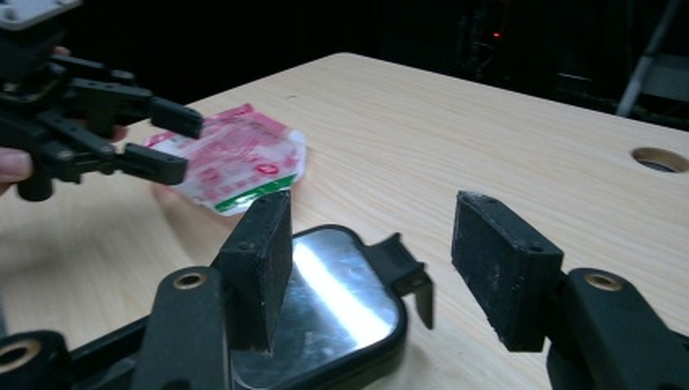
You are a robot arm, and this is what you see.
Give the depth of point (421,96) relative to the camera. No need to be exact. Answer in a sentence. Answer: In camera coordinates, point (421,96) has a depth of 0.52 m.
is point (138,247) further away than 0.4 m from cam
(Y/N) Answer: N
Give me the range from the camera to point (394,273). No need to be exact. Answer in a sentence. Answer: Point (394,273) is at a depth of 0.15 m.
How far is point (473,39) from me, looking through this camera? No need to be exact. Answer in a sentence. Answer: The z-distance from the camera to point (473,39) is 1.81 m.
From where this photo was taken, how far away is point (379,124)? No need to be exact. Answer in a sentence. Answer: The depth of point (379,124) is 0.45 m.
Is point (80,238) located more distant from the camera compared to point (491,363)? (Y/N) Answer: Y
